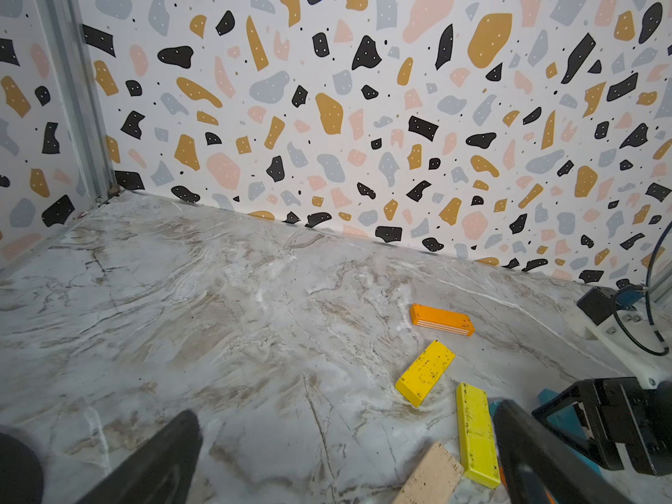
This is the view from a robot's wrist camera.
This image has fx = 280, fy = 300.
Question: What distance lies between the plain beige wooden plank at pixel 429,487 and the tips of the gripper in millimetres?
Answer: 194 mm

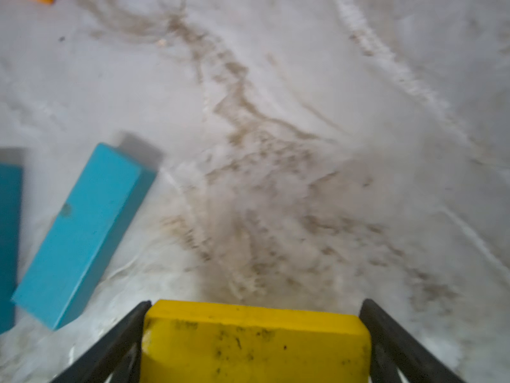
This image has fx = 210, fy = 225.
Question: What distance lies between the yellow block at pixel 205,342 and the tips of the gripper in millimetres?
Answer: 28 mm

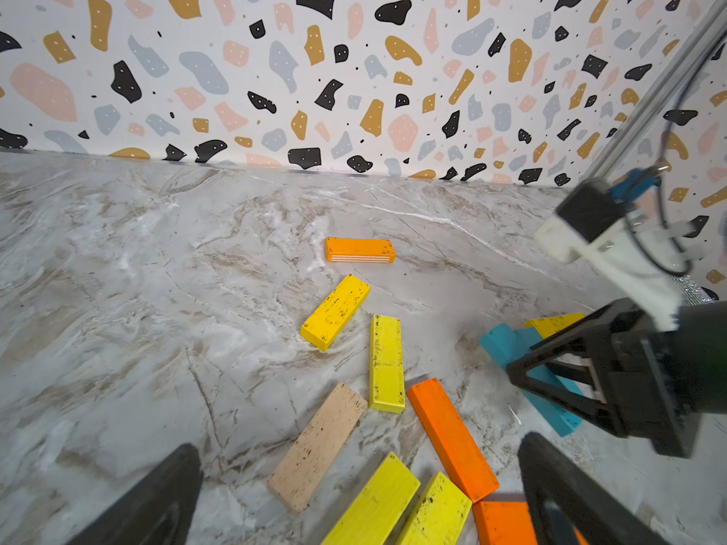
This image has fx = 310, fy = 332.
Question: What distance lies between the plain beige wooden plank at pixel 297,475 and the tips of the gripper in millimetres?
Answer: 140 mm

